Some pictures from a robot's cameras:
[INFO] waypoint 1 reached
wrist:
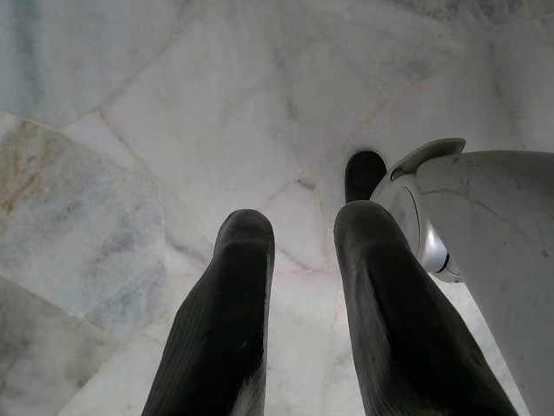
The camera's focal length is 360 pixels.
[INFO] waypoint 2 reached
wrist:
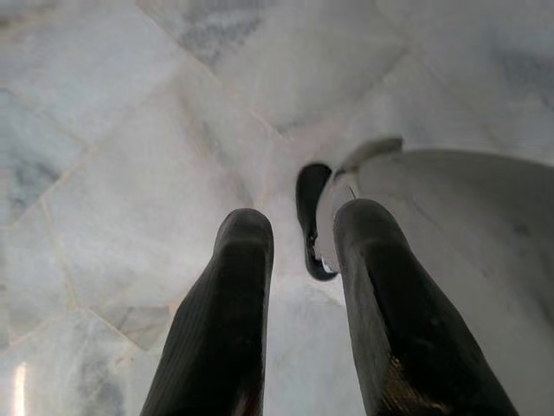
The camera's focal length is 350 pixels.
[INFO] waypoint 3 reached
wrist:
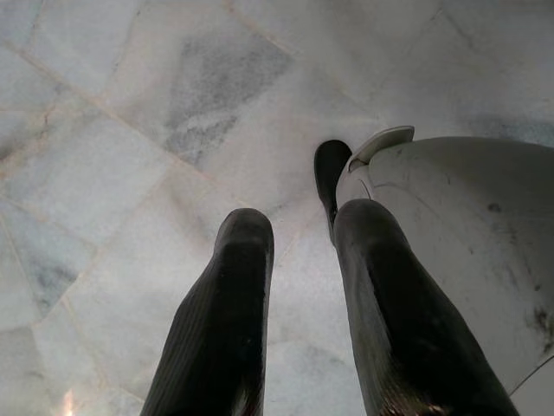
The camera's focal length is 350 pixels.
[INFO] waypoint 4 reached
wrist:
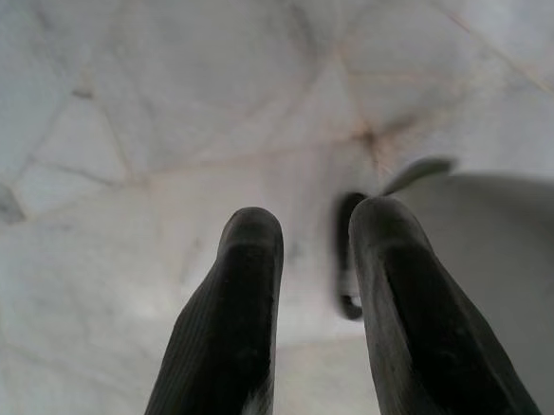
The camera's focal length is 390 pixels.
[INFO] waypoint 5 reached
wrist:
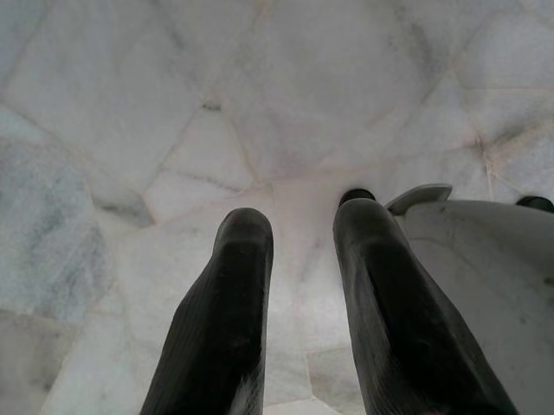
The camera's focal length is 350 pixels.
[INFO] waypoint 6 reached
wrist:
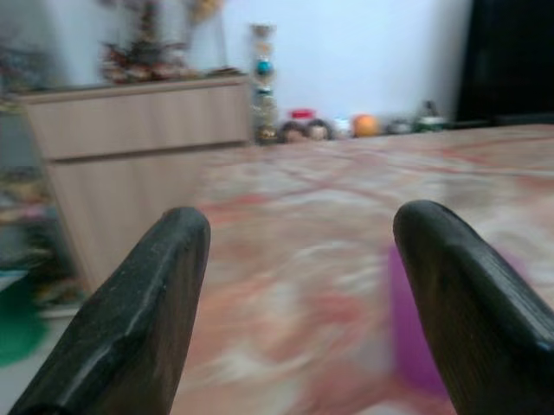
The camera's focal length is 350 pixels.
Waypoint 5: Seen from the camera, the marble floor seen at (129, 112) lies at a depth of 0.624 meters.
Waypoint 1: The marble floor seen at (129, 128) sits 0.637 meters from the camera.
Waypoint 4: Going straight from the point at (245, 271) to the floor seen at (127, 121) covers 0.622 meters.
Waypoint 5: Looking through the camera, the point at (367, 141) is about 0.600 meters away.
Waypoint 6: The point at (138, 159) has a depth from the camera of 0.954 meters.
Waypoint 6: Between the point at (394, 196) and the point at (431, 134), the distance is 0.483 meters.
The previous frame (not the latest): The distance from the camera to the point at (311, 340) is 0.640 meters.
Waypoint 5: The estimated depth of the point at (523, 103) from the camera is 0.586 meters.
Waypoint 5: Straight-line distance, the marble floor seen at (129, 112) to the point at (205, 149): 0.152 meters.
